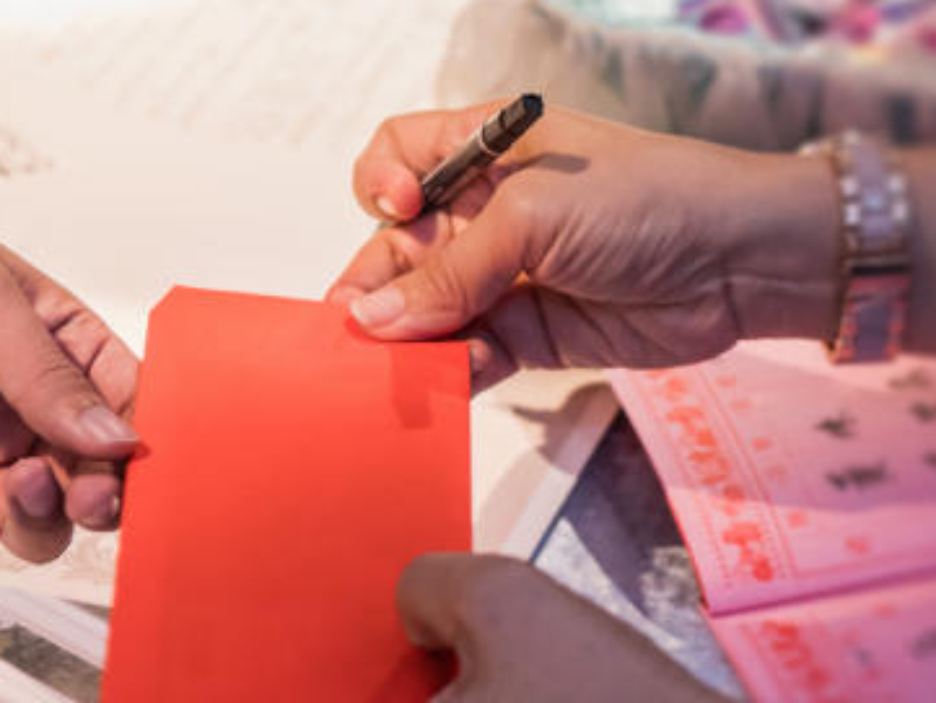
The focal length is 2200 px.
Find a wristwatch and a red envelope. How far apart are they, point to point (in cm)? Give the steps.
Wristwatch: pixel (869, 247), depth ~ 58.0 cm
Red envelope: pixel (283, 507), depth ~ 55.4 cm
Gap in the image plane ~ 16.6 cm
Depth gap = 58.0 - 55.4 = 2.6 cm
Straight-line distance = sqrt(gap in the image plane**2 + depth gap**2) = sqrt(16.6**2 + 2.6**2) = 16.8 cm
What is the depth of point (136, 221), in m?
0.59
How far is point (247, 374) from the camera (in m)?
0.57
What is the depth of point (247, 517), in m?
0.55
